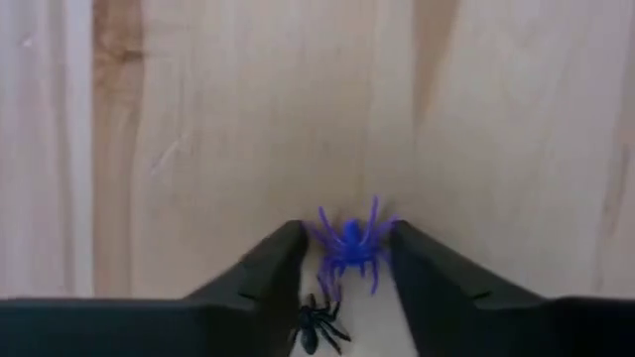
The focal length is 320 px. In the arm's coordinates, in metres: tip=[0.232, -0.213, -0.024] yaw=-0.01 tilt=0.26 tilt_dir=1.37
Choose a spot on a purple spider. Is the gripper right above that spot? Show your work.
Purple spider: pixel (349, 243)
Going straight down, the gripper lands at: (349, 237)
Gap right in the picture ≈ -0.002 m
Gap up in the picture ≈ 0.001 m
Picture right, in the arm's axes = (cos(yaw), sin(yaw)) = (cos(-0.01), sin(-0.01)) = (1.000, -0.010)
Picture up, in the arm's axes = (-sin(yaw), cos(yaw)) = (0.010, 1.000)
Move = gap right × picture right + gap up × picture up = -0.002 × (1.000, -0.010) + 0.001 × (0.010, 1.000) = (-0.002, 0.001) m
Target = tip + move = (0.232, -0.213) + (-0.002, 0.001) = (0.230, -0.212) m
Distance to move = √((-0.002)² + 0.001²) = 0.002 m
Lined up (within 0.02 m)? 0.002 < 0.02, so yes
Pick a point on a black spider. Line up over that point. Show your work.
Black spider: pixel (316, 327)
Going straight down, the gripper lands at: (349, 237)
Gap right in the picture ≈ -0.012 m
Gap up in the picture ≈ -0.026 m
Picture right, in the arm's axes = (cos(yaw), sin(yaw)) = (cos(-0.01), sin(-0.01)) = (1.000, -0.010)
Picture up, in the arm's axes = (-sin(yaw), cos(yaw)) = (0.010, 1.000)
Move = gap right × picture right + gap up × picture up = -0.012 × (1.000, -0.010) + (-0.026) × (0.010, 1.000) = (-0.012, -0.026) m
Target = tip + move = (0.232, -0.213) + (-0.012, -0.026) = (0.220, -0.239) m
Distance to move = √((-0.012)² + (-0.026)²) = 0.029 m
Lined up to begin with (within 0.02 m)? 0.029 ≥ 0.02, so no
